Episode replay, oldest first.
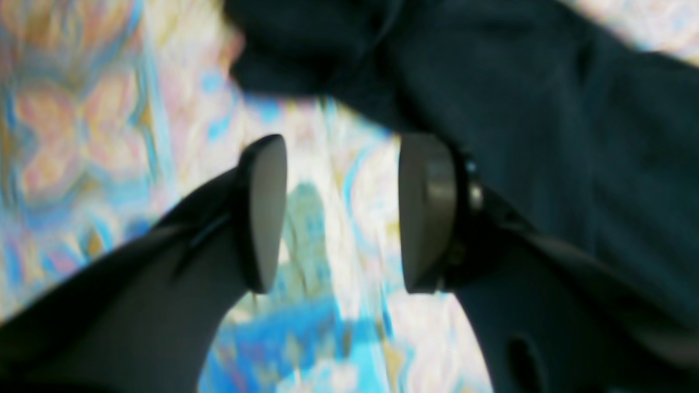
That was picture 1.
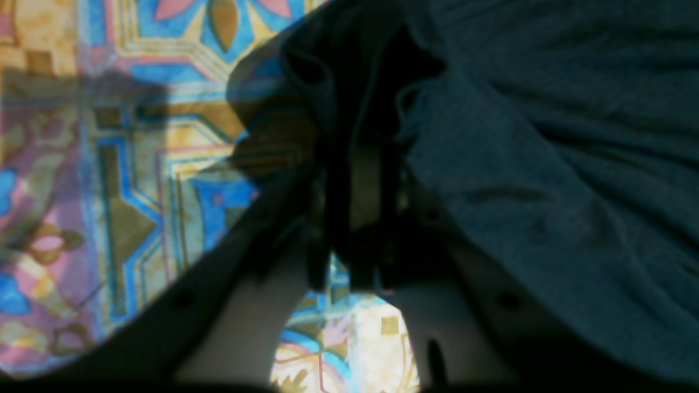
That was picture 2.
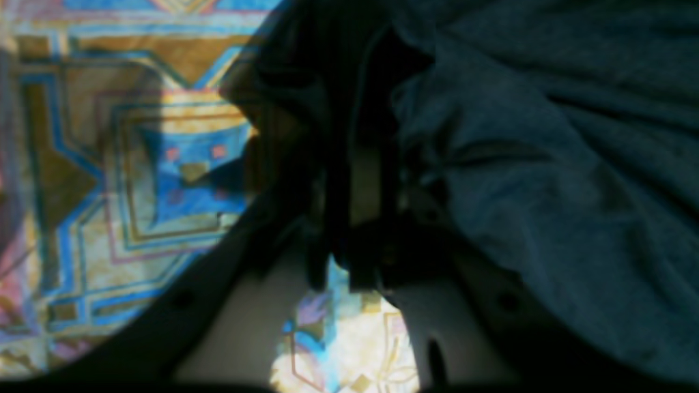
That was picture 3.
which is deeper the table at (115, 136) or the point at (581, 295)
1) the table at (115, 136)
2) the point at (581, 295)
2) the point at (581, 295)
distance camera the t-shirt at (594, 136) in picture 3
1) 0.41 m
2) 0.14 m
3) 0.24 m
2) 0.14 m
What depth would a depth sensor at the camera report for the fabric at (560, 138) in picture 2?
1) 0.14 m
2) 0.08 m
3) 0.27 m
1) 0.14 m
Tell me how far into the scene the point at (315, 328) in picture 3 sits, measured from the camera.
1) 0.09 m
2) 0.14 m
2) 0.14 m
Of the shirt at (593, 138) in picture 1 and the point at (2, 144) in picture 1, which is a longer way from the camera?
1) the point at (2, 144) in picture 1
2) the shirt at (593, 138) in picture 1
2) the shirt at (593, 138) in picture 1
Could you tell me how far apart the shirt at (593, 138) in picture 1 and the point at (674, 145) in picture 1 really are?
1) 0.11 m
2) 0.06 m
2) 0.06 m
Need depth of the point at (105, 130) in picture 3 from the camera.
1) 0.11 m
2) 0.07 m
1) 0.11 m
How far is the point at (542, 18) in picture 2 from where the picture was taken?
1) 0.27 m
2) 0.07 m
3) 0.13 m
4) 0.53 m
3) 0.13 m
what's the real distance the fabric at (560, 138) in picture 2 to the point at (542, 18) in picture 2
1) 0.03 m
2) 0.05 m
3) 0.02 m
2) 0.05 m
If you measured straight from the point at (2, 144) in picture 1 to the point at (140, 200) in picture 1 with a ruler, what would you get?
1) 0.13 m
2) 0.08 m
2) 0.08 m
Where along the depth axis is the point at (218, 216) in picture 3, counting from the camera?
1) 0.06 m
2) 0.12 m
2) 0.12 m
